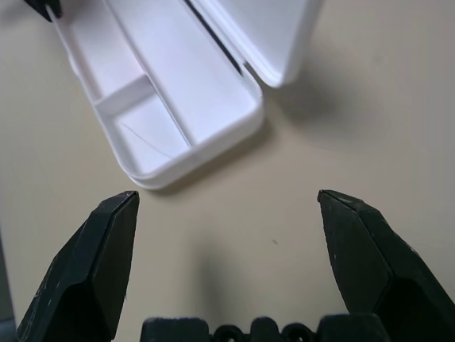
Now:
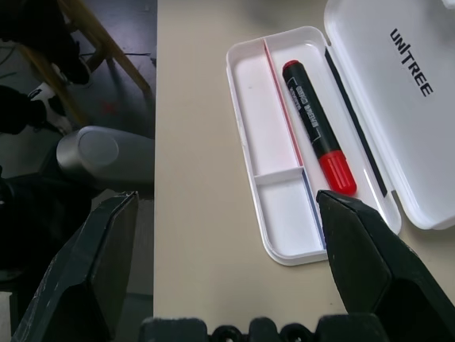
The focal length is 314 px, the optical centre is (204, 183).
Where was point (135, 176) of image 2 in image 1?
hidden
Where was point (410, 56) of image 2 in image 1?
out of view
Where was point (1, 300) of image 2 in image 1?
out of view
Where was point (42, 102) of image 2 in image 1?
out of view
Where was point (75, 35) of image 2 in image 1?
out of view
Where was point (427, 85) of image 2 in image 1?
out of view
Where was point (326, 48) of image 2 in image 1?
out of view
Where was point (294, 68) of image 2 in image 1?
out of view
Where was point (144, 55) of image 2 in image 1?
hidden
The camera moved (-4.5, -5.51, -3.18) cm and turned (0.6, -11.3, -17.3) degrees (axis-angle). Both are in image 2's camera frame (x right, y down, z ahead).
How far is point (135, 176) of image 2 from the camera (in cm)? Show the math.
Same point in image 1: hidden, so can't triangulate
Depth by eye ≈ 45.6 cm
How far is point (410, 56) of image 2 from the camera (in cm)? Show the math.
Same point in image 1: out of view, so can't triangulate
Depth by eye ≈ 18.4 cm
